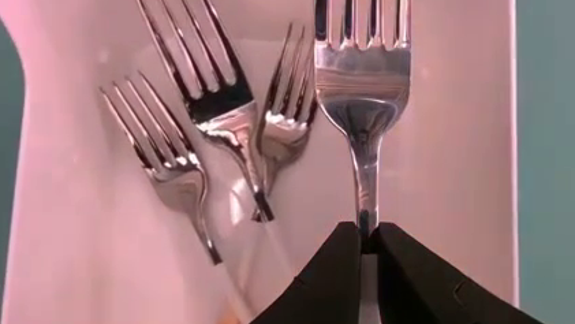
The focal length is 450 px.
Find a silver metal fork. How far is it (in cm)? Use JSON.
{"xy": [361, 71], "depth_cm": 10.1}
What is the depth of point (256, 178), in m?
0.18
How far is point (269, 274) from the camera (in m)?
0.18
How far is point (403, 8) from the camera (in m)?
0.10
